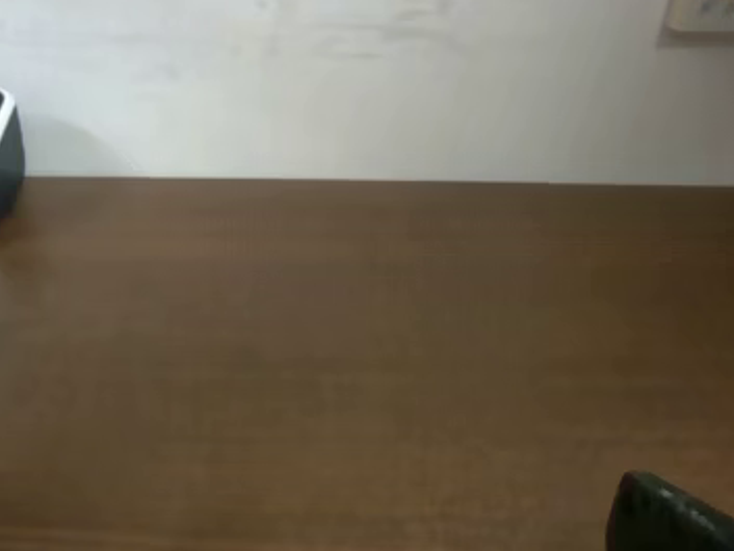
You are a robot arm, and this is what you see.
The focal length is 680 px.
Could you estimate how far point (302, 92) is from the camera, in cm? A rough figure will do.
=> 59 centimetres
What's the range from the camera to point (279, 362), in cm? A rough figure will do.
=> 39 centimetres
Report the depth value at point (3, 36). In cm, please. A rough figure will do.
=> 53 centimetres
